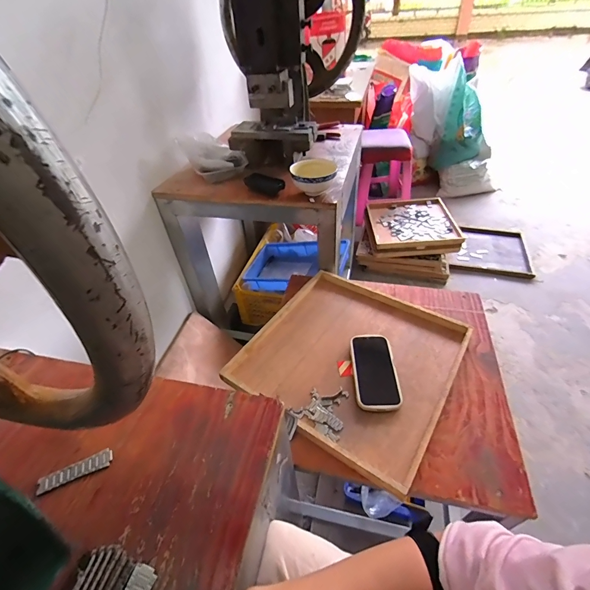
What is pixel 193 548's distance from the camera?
1.013 ft

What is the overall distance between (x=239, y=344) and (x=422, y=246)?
94.7 centimetres

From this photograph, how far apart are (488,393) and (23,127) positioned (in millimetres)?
750

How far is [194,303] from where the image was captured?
1.120 m

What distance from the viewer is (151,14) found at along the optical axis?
0.870m

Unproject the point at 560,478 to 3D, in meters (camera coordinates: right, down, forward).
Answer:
(0.812, 0.559, 0.989)

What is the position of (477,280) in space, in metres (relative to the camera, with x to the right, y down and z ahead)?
(0.897, -0.069, 1.590)

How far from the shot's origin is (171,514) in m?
0.330

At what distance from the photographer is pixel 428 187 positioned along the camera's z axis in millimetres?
2281

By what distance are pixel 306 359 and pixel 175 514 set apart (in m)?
0.416

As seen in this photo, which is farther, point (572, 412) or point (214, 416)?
point (572, 412)

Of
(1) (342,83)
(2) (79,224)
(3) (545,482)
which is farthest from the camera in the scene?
(1) (342,83)

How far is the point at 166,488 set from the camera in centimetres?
34.9

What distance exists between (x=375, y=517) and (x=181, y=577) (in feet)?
2.148

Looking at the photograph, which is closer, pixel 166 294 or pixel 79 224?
pixel 79 224

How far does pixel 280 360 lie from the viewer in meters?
0.709

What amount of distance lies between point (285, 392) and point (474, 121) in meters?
2.257

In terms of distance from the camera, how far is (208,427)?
15.40 inches

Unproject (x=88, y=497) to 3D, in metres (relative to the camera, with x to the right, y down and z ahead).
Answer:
(-0.220, 0.216, 0.345)

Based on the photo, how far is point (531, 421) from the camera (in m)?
1.099

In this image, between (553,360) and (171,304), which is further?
(553,360)

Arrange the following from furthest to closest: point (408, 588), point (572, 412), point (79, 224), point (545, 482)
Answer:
point (572, 412) > point (545, 482) > point (408, 588) > point (79, 224)

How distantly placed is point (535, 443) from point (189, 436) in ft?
3.857
